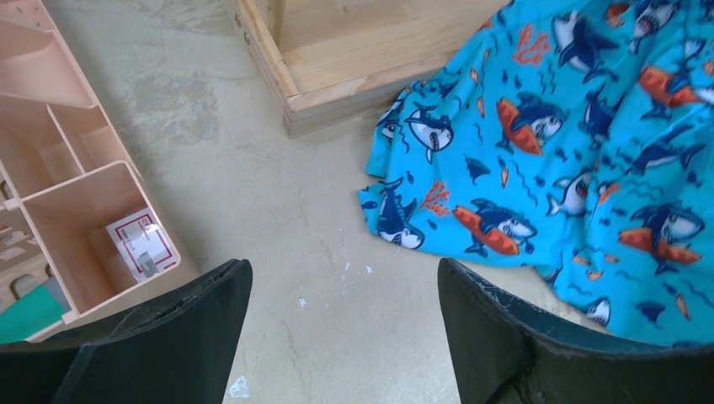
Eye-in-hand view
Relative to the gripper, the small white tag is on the left.
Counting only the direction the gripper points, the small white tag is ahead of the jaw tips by 100mm.
